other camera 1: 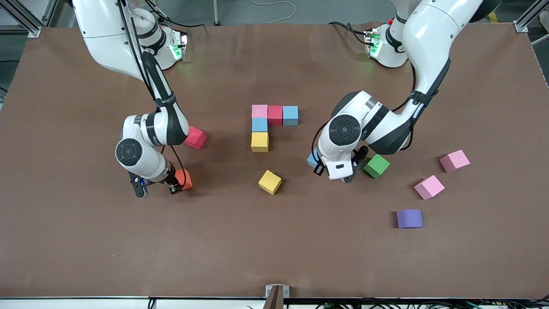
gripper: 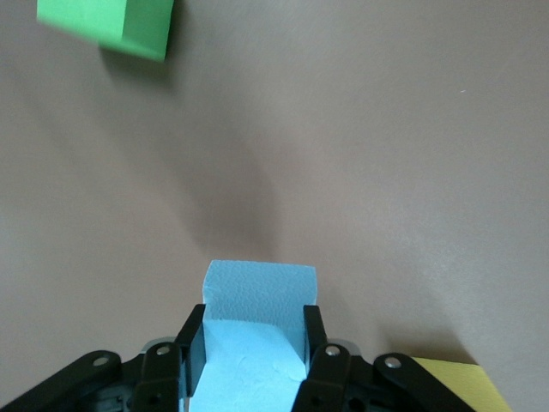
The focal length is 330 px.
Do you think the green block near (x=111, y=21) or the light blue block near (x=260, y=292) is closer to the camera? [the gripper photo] the light blue block
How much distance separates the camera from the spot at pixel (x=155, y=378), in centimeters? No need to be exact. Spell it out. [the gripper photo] nine centimetres
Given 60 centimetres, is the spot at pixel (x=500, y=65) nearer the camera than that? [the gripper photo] yes
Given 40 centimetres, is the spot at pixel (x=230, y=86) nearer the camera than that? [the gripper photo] yes
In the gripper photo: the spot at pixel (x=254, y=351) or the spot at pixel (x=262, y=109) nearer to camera the spot at pixel (x=254, y=351)
